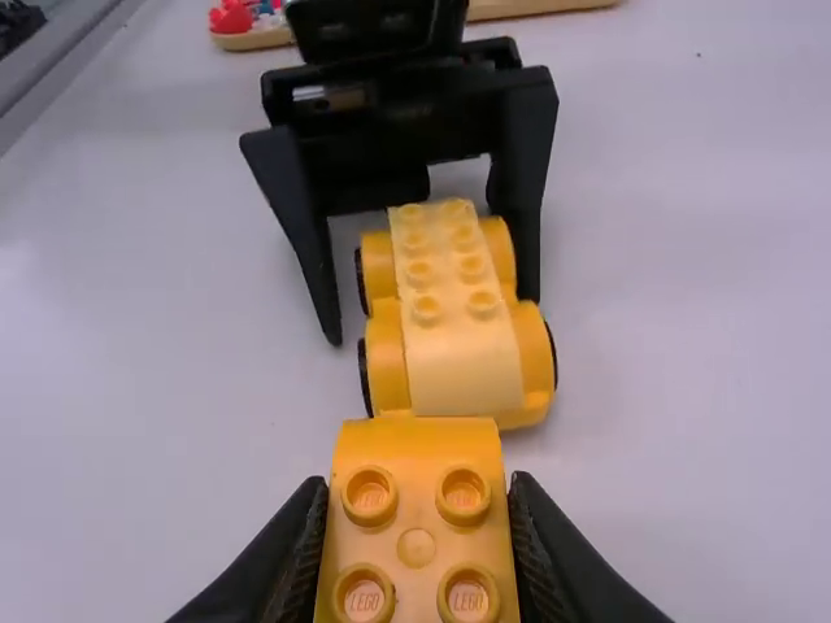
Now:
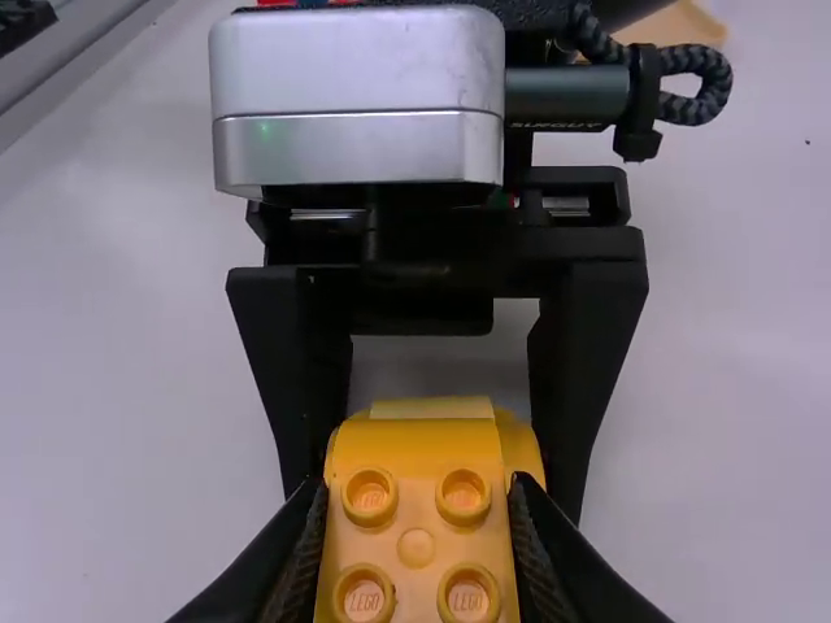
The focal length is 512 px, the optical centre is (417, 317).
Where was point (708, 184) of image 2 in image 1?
[621, 92]
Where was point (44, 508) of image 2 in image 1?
[148, 348]
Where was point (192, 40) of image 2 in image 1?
[164, 37]
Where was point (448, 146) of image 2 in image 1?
out of view
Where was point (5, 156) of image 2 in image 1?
[24, 140]
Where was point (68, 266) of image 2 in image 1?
[110, 207]
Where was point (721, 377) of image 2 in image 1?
[638, 208]
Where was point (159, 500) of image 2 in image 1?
[235, 332]
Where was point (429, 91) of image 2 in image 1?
out of view
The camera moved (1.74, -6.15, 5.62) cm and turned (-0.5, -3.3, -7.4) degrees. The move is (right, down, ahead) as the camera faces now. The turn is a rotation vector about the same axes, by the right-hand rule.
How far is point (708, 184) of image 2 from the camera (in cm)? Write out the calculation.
Match in image 1: (621, 92)
Lens distortion: small
Without the rotation = (621, 92) rotated by (0.5, 3.3, 7.4) degrees = (686, 112)
Disparity in y = 112 - 184 = -72 px
Pixels from centre = 112 - 317 = -205 px
Depth = (focal length * move down - pixels from centre * move ahead) / disparity = (512 * (-6.15) - (-205) * 5.62) / (-72) = (-3148.8 - (-1152.1)) / (-72) = -1996.7 / (-72) = 27.7 cm
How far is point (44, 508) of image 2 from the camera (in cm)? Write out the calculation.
Match in image 1: (148, 348)
Lens distortion: small
Without the rotation = (148, 348) rotated by (0.5, 3.3, 7.4) degrees = (183, 311)
Disparity in y = 311 - 508 = -197 px
Pixels from centre = 311 - 317 = -6 px
Depth = (focal length * move down - pixels from centre * move ahead) / disparity = (512 * (-6.15) - (-6) * 5.62) / (-197) = (-3148.8 - (-33.72)) / (-197) = -3115.08 / (-197) = 15.8 cm
